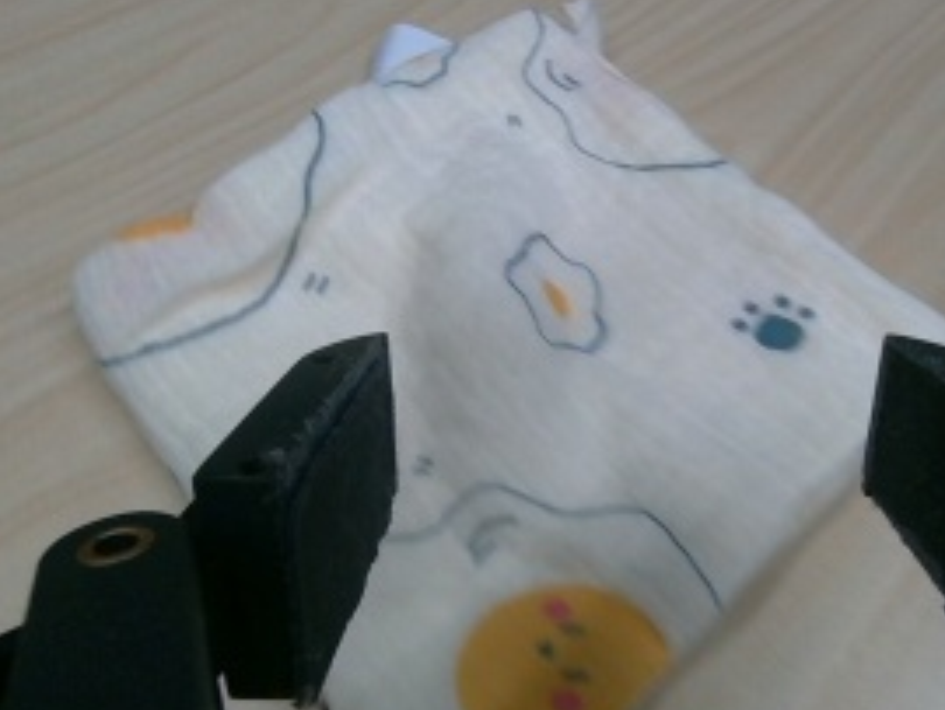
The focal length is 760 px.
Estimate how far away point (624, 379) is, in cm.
16.3
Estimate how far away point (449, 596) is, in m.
0.135
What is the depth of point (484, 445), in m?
0.150
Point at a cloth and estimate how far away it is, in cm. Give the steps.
Position in the image: (491, 211)
Edges: (352, 89), (706, 631)
Apparent size = sqrt((706 - 352)^2 + (631 - 89)^2) = 647 px
Actual size: about 14.5 cm
Depth = focal length * actual size / apparent size = 760 * 14.5 / 647 = 17.0 cm
